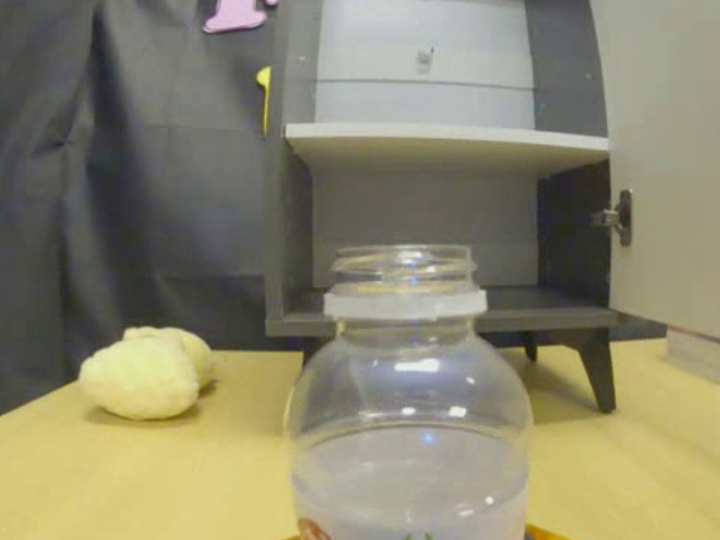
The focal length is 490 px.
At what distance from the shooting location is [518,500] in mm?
99

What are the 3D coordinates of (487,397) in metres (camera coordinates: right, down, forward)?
(0.029, 0.034, 0.103)

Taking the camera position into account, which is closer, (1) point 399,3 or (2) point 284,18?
(2) point 284,18

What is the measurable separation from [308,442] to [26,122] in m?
1.189

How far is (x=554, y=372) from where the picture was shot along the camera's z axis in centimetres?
62.9

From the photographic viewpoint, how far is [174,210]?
1.036 metres

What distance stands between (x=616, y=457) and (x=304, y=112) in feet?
1.884

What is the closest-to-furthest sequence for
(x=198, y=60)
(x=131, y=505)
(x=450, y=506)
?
(x=450, y=506), (x=131, y=505), (x=198, y=60)

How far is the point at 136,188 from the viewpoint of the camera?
1033 mm

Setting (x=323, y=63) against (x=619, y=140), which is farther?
(x=323, y=63)

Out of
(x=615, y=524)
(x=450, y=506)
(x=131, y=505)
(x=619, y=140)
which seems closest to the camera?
(x=450, y=506)

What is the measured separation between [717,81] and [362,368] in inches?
14.77

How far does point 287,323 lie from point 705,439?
443 millimetres

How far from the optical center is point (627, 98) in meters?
0.402

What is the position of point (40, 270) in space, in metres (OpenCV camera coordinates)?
(-0.733, -0.008, 0.912)

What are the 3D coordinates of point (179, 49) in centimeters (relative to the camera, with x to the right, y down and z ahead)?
(-50.3, -67.8, 110.1)

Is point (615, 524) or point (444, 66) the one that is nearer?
point (615, 524)

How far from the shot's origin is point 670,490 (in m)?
0.281

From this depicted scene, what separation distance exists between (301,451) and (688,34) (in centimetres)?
44.5

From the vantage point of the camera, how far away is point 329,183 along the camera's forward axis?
27.37 inches

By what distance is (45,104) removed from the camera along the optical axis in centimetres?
93.4

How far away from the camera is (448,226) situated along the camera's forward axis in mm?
718

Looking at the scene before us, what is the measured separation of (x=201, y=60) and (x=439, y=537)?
51.45 inches
